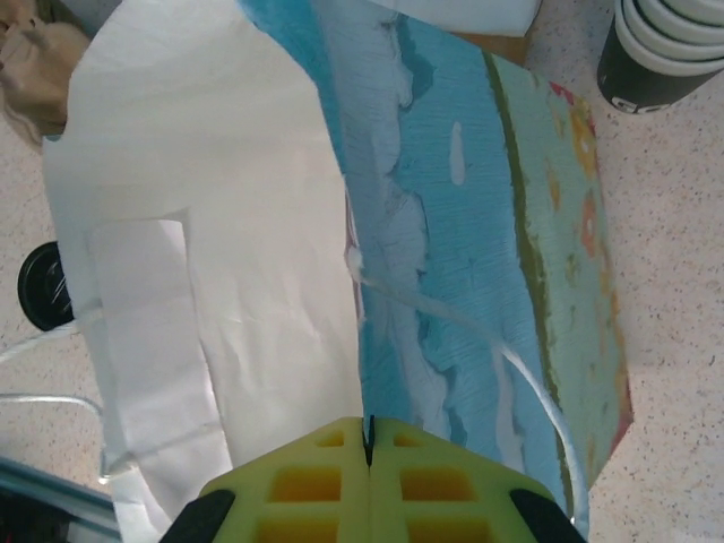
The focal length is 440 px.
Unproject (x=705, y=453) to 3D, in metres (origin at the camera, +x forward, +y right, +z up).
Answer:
(0.323, 0.252, -0.131)

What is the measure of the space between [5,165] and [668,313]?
27.46 inches

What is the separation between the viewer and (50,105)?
16.36 inches

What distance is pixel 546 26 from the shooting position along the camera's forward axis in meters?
0.361

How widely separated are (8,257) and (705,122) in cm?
70.2

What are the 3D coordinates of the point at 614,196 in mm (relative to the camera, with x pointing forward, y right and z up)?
(345, 197, 63)

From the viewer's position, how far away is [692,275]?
0.329m

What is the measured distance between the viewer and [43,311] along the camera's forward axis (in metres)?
0.428

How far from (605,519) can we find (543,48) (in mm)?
380

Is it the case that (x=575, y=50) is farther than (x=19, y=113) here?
No

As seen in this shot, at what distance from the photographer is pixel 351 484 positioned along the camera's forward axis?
0.212 feet

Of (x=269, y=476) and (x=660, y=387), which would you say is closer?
(x=269, y=476)

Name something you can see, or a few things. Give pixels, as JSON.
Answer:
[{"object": "paper bag", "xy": [487, 226]}]

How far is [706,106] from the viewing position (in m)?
0.330

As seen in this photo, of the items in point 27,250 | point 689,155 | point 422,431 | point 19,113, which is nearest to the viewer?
point 422,431

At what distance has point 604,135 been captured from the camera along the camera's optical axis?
1.142 feet

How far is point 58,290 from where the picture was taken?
0.437m

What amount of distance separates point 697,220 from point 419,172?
30.7 centimetres
